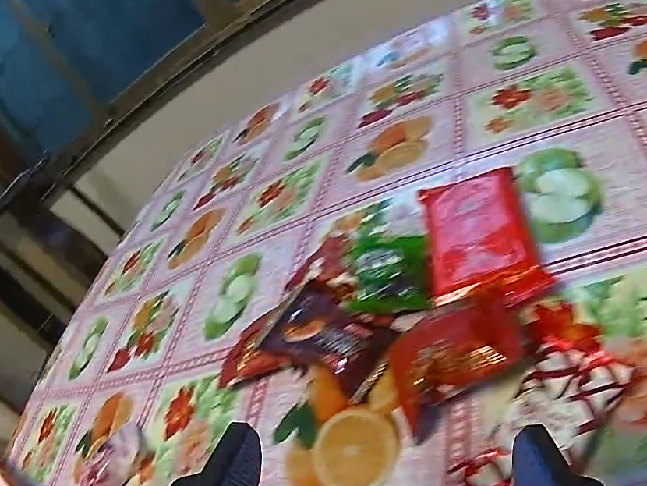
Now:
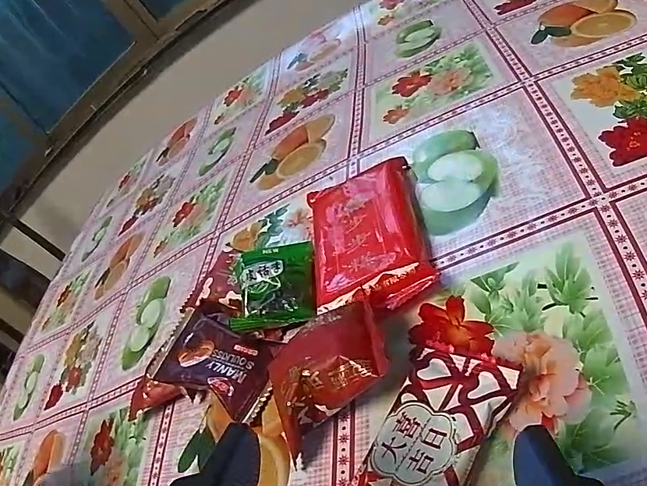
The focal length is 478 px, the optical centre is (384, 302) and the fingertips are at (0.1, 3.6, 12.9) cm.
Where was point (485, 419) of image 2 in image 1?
[600, 407]
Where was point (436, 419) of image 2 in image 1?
[557, 404]
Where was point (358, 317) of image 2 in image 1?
[486, 309]
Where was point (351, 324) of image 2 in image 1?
[481, 315]
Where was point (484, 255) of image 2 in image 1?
[593, 266]
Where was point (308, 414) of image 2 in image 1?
[429, 394]
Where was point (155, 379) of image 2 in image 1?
[258, 350]
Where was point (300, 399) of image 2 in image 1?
[429, 378]
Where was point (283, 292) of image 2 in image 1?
[402, 280]
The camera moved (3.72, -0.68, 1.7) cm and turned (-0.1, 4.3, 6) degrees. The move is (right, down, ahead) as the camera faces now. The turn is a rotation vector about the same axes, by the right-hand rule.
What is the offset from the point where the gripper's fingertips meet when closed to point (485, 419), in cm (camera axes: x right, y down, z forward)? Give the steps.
Match in image 1: (600, 407)
Lens distortion: too large to triangulate
Estimated depth ≈ 14.3 cm
Right of the camera = (x − centre x) × depth / focal length = (485 − 384) × 14.3 / 478 = 3.0 cm
Down from the camera = (y − centre y) × depth / focal length = (419 − 302) × 14.3 / 478 = 3.5 cm
From the fingertips = (right, down, depth) − fingertips = (3.0, 3.5, 14.3) − (0.1, 3.6, 12.9) = (2.9, -0.1, 1.4) cm
Between the fingers? maybe
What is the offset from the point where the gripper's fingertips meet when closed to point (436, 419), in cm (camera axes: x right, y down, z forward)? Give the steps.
Match in image 1: (557, 404)
Lens distortion: too large to triangulate
Estimated depth ≈ 15.3 cm
Right of the camera = (x − centre x) × depth / focal length = (436 − 384) × 15.3 / 478 = 1.7 cm
Down from the camera = (y − centre y) × depth / focal length = (419 − 302) × 15.3 / 478 = 3.7 cm
From the fingertips = (right, down, depth) − fingertips = (1.7, 3.7, 15.3) − (0.1, 3.6, 12.9) = (1.6, 0.1, 2.4) cm
Between the fingers? no
